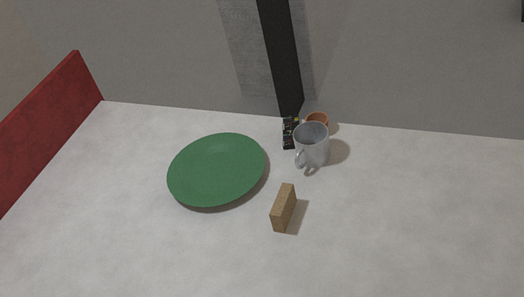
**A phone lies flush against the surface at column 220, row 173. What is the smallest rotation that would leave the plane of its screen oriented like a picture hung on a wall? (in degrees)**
90

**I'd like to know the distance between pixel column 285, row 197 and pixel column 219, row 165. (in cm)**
25

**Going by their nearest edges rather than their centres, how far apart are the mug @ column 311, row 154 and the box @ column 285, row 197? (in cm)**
7

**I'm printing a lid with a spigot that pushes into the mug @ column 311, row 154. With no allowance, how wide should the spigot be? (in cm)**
8

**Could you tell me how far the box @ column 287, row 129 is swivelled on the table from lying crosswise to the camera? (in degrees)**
88

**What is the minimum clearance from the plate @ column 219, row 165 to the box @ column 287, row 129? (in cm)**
5

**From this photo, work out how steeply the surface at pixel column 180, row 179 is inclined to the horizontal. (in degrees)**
22

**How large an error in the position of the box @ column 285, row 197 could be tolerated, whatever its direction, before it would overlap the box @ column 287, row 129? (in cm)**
16

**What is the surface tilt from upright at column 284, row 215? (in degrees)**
1

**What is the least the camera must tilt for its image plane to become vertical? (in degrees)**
43

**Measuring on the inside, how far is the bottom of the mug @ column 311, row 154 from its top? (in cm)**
7

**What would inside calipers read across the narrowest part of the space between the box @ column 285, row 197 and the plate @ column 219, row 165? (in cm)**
8

